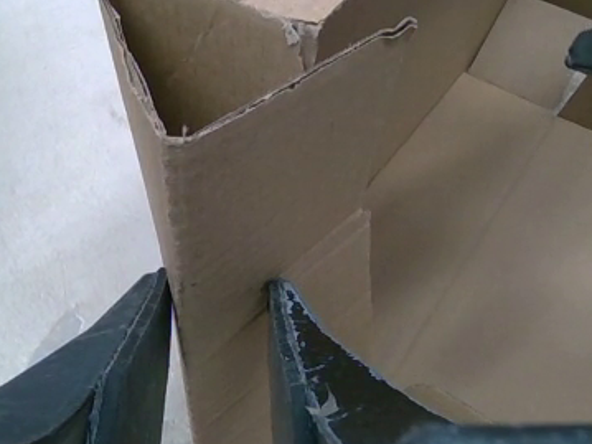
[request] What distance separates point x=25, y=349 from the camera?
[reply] 26.7 cm
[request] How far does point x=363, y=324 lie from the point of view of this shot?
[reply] 19.5 cm
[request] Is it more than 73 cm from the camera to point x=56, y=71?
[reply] No
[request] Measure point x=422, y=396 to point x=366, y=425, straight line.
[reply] 20.3 cm
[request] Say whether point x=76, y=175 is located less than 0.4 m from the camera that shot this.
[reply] Yes
